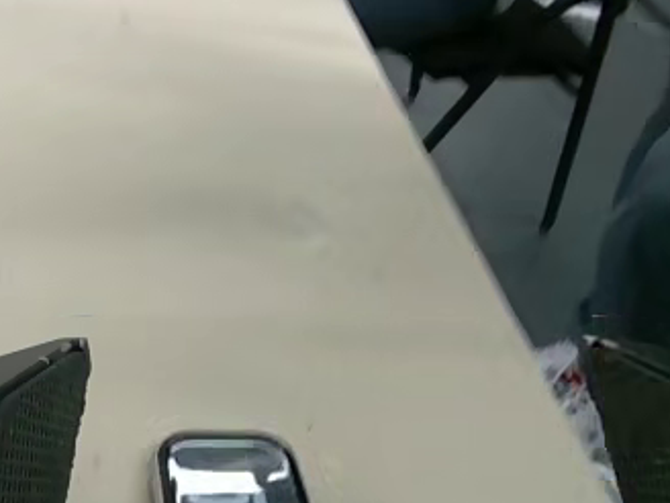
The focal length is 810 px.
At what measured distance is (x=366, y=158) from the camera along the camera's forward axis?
0.34 m

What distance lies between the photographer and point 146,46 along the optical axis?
0.37 meters

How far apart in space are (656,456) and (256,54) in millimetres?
327

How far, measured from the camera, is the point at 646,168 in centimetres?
98.7

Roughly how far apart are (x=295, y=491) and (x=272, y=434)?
0.78 inches

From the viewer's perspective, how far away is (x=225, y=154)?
1.030 feet

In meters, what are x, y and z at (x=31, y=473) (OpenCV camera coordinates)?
(-0.031, 0.023, 0.079)

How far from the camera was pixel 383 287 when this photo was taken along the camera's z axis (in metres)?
0.28

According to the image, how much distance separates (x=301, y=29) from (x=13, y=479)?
372mm

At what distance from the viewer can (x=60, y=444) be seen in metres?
0.09

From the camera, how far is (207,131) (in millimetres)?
323

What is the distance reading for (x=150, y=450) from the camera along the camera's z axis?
0.20m

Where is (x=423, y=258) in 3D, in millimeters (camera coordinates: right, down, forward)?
(32, 3, 295)

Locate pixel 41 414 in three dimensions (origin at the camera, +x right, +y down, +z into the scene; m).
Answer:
(-0.032, 0.018, 0.084)

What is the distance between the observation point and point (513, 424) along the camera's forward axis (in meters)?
0.24
